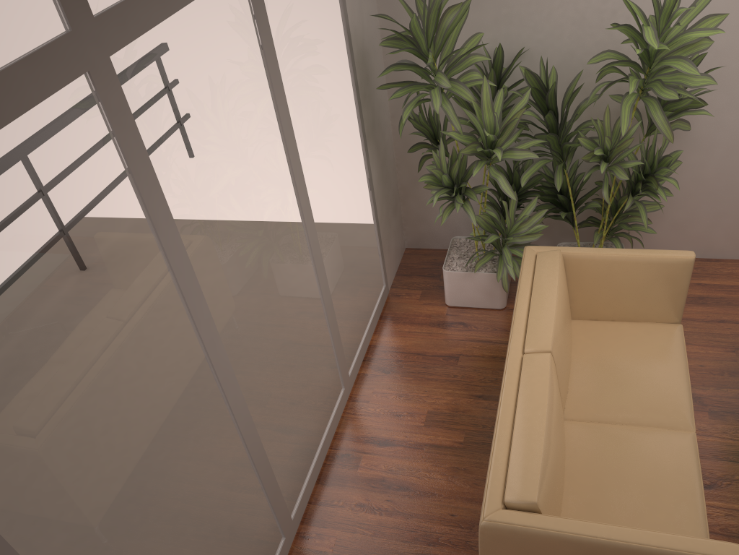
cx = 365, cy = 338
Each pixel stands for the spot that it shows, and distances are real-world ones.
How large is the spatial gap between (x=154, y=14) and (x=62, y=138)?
0.56 metres

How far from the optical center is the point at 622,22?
11.9ft

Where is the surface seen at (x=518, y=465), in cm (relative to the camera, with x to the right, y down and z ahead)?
(59, 48, 243)

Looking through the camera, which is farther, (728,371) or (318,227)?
(728,371)

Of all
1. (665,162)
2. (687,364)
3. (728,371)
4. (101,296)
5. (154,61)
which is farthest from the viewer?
(728,371)

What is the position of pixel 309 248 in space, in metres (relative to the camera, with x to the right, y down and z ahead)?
(-0.27, -0.46, 3.18)

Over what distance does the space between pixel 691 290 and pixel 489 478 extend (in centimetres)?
262

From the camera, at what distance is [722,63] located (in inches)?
143

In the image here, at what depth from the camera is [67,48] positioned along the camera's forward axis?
1.58 m

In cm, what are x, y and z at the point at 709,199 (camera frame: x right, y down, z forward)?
(226, -92, 418)

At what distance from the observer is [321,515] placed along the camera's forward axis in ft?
11.0

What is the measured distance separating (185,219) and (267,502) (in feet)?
4.61

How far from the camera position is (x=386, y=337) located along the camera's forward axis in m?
4.34

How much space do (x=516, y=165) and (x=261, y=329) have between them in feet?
6.70

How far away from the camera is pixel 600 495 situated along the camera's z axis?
2.74 m

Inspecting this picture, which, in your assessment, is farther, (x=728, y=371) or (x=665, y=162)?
(x=728, y=371)

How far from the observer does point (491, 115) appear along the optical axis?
11.0ft

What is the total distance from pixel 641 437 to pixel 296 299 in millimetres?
1734

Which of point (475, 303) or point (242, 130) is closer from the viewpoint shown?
point (242, 130)

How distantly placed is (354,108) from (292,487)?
214 cm

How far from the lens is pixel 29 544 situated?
1592 millimetres

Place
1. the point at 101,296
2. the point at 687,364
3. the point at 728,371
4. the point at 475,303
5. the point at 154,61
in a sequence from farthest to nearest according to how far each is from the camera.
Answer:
the point at 475,303, the point at 728,371, the point at 687,364, the point at 154,61, the point at 101,296

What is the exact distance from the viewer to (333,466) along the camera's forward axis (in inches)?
141
